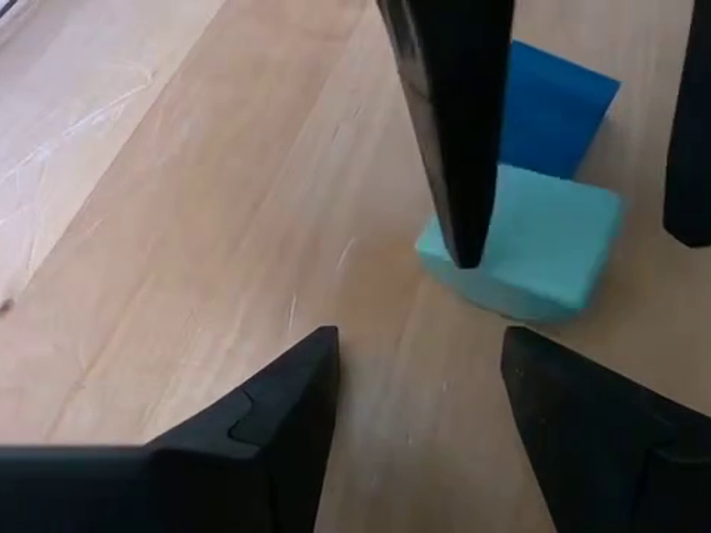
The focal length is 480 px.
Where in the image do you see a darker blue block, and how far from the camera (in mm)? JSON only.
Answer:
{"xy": [547, 102], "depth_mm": 113}

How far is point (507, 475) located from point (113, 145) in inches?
5.23

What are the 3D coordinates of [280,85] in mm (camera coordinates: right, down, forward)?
(-22, -54, 144)

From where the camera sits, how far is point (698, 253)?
0.365ft

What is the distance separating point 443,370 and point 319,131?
0.074 metres

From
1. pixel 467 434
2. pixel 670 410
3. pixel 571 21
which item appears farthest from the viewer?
pixel 571 21

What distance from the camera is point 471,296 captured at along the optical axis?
0.355 feet

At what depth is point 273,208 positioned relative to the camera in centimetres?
12.6

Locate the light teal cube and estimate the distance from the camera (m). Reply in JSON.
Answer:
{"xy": [526, 236], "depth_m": 0.097}

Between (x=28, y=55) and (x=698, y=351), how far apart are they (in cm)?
20.7

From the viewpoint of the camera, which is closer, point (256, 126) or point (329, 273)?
point (329, 273)

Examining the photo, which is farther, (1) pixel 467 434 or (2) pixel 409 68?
(1) pixel 467 434

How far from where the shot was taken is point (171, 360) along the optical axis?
0.111 m

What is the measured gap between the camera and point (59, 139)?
0.463ft

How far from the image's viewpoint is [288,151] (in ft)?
0.437

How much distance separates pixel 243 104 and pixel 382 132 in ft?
0.139

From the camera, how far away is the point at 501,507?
0.093m

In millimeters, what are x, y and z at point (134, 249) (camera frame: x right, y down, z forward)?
(-56, -4, 124)

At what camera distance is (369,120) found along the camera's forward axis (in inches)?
5.34
